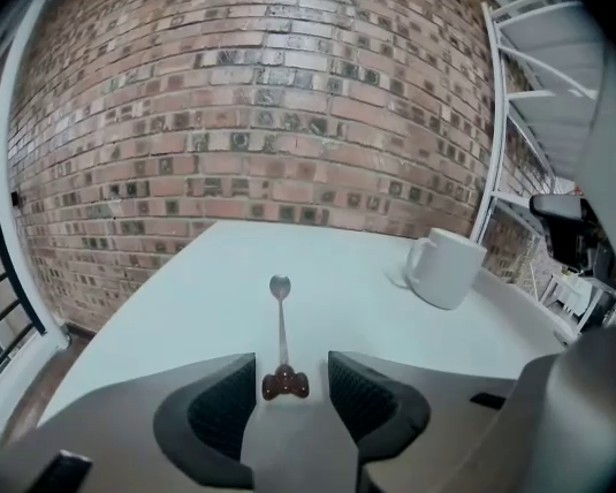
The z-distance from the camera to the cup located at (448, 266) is 18 cm.
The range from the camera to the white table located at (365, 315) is 18 cm.
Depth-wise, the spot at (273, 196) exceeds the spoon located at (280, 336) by 33 cm.
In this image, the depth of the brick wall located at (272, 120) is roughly 39 cm.
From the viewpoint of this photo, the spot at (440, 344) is 14 cm away.
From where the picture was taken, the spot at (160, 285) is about 16 cm away.
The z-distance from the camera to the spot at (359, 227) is 54 cm.
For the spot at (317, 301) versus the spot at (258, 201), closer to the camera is the spot at (317, 301).
